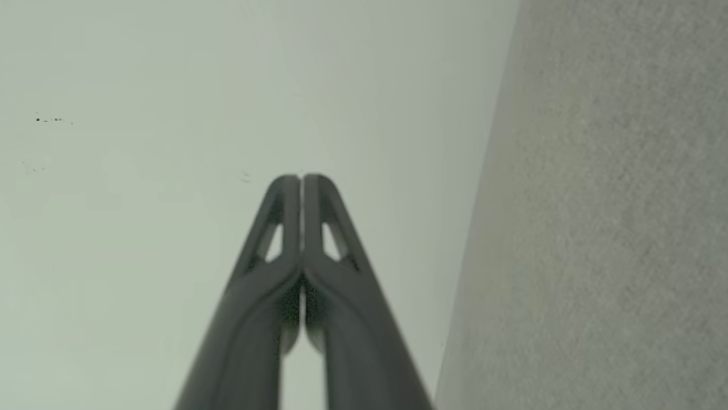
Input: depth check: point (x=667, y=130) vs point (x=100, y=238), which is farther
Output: point (x=100, y=238)
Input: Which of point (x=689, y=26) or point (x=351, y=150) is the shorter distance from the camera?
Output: point (x=689, y=26)
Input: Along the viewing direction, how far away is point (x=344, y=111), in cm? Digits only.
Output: 66.6
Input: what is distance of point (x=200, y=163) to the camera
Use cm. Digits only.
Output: 69.4
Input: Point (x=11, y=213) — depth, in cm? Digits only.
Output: 70.7
